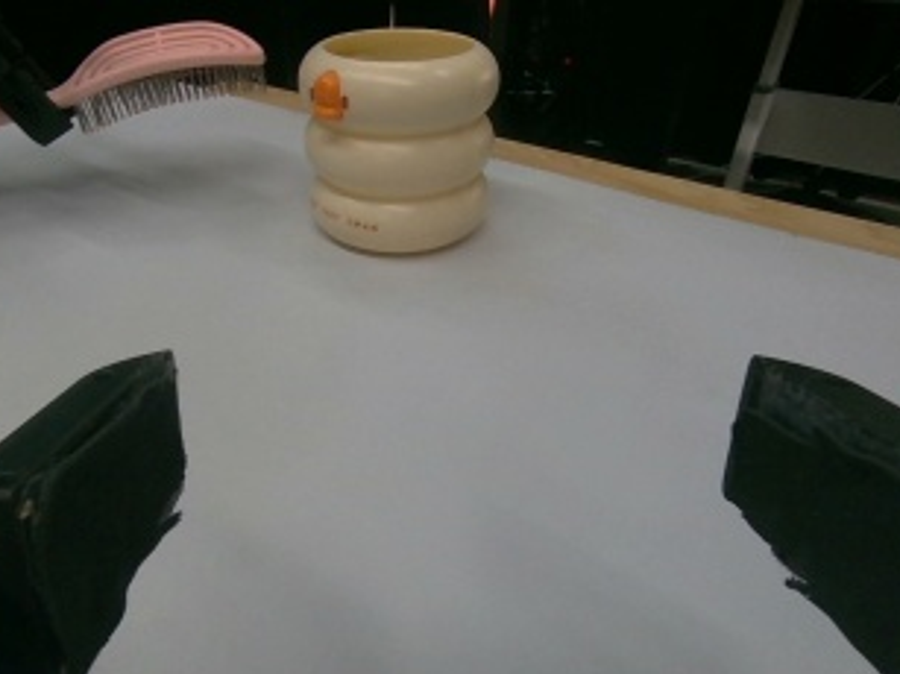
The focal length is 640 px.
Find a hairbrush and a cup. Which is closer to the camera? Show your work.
Hairbrush: pixel (153, 71), depth ≈ 36.4 cm
Cup: pixel (400, 139), depth ≈ 30.6 cm
Depths: 30.6 < 36.4
Answer: cup
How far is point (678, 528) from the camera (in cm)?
20.2
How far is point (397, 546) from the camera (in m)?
0.200
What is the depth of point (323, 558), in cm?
19.6
